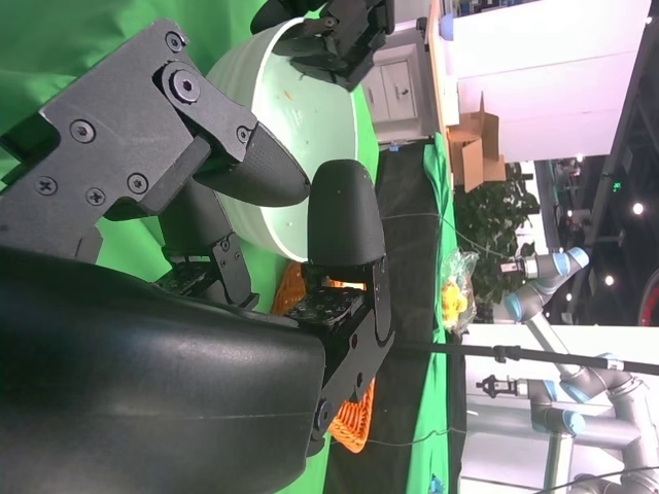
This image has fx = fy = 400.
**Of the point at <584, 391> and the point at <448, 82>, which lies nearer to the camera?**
When the point at <584, 391> and the point at <448, 82> are compared by distance to the camera, the closer is the point at <584, 391>.

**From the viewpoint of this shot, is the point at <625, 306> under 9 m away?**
yes

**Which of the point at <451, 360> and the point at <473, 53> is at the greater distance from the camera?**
Of the point at <451, 360> and the point at <473, 53>, the more distant from the viewpoint is the point at <473, 53>.

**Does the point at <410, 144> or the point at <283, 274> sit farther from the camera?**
Of the pair the point at <410, 144> and the point at <283, 274>, the one farther out is the point at <410, 144>.

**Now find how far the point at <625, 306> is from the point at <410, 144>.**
Between the point at <410, 144> and the point at <625, 306>, the distance is 5.68 m.

